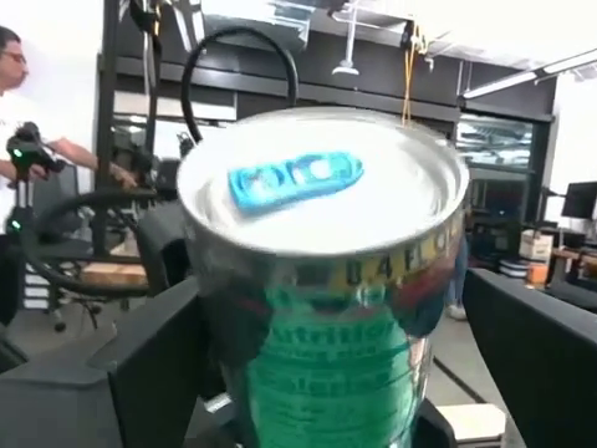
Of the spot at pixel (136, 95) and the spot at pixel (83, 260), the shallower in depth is the spot at pixel (83, 260).
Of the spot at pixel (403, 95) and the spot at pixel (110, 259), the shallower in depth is the spot at pixel (110, 259).
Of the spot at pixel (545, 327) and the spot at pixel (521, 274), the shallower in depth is the spot at pixel (545, 327).
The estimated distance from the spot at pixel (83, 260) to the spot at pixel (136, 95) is 2.40 metres.
